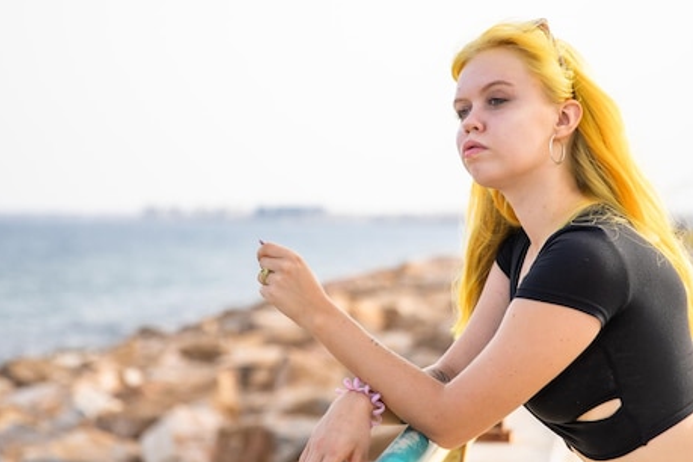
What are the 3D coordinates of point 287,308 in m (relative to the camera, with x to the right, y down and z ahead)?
(-0.10, 0.13, 1.60)

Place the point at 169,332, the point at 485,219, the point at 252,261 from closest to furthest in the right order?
the point at 485,219, the point at 169,332, the point at 252,261

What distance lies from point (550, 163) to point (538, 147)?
0.07 m

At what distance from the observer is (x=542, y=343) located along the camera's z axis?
1546 mm

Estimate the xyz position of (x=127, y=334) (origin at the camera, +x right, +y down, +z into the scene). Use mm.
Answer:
(-5724, 2704, 24114)

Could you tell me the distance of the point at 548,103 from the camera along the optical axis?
5.90ft

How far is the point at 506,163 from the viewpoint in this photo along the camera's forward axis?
1.80 m

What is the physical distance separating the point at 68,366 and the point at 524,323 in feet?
46.3

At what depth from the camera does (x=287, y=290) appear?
1.58 meters

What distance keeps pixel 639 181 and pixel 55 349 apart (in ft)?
69.0

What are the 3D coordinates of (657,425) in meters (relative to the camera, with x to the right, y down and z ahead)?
(0.58, 0.36, 1.75)

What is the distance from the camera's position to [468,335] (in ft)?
6.89

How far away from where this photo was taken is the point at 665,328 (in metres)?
1.70

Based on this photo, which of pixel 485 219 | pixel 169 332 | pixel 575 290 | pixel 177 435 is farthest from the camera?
pixel 169 332

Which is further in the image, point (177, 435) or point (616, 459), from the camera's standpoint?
point (177, 435)

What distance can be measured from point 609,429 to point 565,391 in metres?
0.13

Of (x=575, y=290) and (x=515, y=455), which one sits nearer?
(x=575, y=290)

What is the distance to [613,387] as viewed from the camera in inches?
66.8

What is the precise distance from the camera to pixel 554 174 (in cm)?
187

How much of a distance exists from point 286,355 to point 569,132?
28.3ft

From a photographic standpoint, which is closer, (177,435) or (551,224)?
(551,224)

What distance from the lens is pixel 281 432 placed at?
6817mm

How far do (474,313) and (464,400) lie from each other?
0.58 meters
